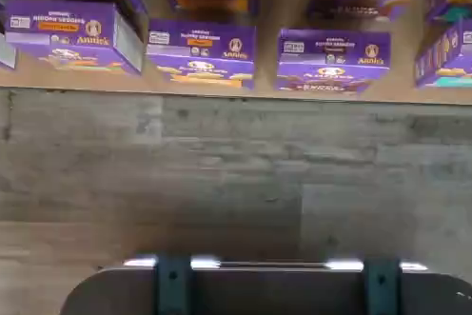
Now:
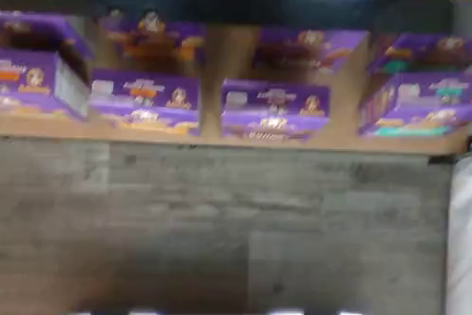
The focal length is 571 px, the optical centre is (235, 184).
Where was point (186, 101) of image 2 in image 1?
[241, 51]
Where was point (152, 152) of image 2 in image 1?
[205, 105]
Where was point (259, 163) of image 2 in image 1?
[312, 115]
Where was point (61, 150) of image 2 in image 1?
[116, 104]
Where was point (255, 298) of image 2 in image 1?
[306, 249]
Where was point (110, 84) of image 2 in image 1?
[166, 35]
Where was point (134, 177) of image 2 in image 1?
[187, 130]
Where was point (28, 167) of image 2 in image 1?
[84, 120]
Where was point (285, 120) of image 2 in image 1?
[342, 70]
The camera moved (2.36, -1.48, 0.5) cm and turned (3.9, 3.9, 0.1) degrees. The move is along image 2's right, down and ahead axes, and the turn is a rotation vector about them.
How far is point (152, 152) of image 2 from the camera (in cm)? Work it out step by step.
Same point in image 1: (205, 105)
Lens distortion: small
Without the rotation = (205, 105) rotated by (-3.9, -3.9, -0.1) degrees = (166, 144)
Disparity in x = 166 - 152 = 14 px
Pixels from centre = 166 - 235 = -69 px
Depth = (focal length * move right - pixels from centre * move ahead) / disparity = (571 * 2.36 - (-69) * 0.5) / 14 = (1347.56 - (-34.5)) / 14 = 1382.06 / 14 = 98.7 cm
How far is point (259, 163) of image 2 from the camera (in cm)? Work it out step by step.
Same point in image 1: (312, 115)
Lens distortion: small
Without the rotation = (312, 115) rotated by (-3.9, -3.9, -0.1) degrees = (272, 154)
Disparity in x = 272 - 259 = 13 px
Pixels from centre = 272 - 235 = 37 px
Depth = (focal length * move right - pixels from centre * move ahead) / disparity = (571 * 2.36 - 37 * 0.5) / 13 = (1347.56 - 18.5) / 13 = 1329.06 / 13 = 102.2 cm
